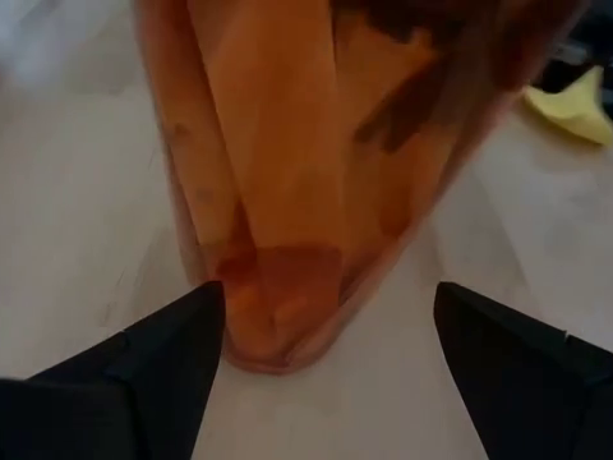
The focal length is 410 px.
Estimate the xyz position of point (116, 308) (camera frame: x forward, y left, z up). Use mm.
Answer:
(163, 76, -31)

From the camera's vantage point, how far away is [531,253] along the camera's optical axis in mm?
228

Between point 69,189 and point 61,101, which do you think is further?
point 61,101

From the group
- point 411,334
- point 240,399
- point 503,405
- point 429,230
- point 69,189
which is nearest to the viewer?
point 503,405

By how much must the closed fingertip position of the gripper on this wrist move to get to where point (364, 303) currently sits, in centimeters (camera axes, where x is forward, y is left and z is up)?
(7.7, -1.8, -1.3)

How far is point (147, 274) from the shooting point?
6.97 inches

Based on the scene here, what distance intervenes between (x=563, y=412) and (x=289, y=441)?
0.330 ft

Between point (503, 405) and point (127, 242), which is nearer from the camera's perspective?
point (503, 405)

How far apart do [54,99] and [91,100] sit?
0.021 meters

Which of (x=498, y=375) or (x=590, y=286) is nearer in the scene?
(x=498, y=375)

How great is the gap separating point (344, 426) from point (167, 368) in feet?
0.329

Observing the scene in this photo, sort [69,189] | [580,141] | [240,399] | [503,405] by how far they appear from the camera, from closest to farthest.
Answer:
[503,405], [240,399], [69,189], [580,141]

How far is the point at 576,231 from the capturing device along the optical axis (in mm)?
248

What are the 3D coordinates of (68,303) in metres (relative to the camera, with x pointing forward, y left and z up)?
(0.161, 0.094, -0.029)

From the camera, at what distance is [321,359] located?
16.4cm

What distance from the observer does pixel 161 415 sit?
0.219 feet

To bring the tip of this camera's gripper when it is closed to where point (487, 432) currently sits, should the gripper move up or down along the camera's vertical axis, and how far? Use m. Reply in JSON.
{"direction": "down", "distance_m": 0.022}

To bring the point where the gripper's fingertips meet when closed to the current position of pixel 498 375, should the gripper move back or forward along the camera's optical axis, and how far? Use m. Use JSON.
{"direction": "back", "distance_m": 0.029}

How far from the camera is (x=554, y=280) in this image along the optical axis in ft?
0.713

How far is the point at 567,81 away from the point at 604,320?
0.124m

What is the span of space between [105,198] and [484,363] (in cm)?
18.3

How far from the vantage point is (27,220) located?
184 mm

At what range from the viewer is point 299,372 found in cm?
15.9

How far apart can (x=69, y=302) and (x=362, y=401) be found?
121mm

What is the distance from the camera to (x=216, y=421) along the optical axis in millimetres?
142

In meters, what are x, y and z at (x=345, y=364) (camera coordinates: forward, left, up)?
(0.165, -0.016, -0.054)

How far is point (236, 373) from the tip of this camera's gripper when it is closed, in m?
0.066
